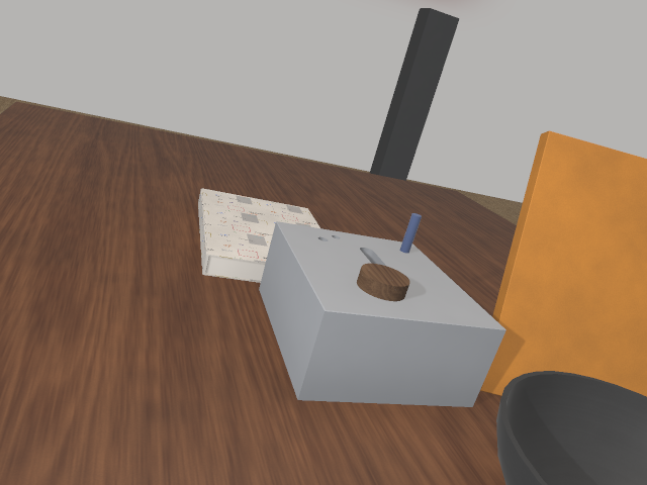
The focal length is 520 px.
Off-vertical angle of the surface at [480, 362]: 0 deg
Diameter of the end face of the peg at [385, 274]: 3.3 cm
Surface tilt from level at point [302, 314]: 90 deg
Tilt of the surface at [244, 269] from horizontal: 90 deg
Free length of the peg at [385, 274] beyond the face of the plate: 1.1 cm
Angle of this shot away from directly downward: 71 deg
